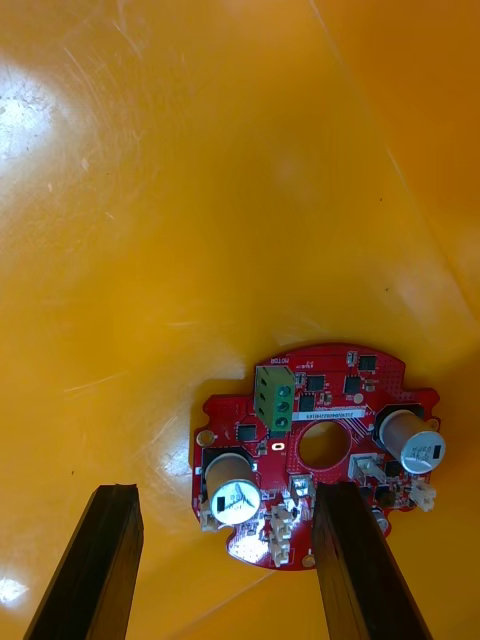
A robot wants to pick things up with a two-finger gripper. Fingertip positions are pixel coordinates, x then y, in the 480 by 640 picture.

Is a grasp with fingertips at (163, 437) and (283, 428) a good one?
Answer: No

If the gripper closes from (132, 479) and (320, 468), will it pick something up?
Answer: Yes

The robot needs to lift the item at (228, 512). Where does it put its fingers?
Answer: [[172, 492], [285, 460]]

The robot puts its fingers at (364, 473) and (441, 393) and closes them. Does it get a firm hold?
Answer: Yes

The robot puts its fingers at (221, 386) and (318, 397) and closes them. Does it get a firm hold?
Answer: Yes

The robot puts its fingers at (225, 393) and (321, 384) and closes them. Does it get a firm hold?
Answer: Yes

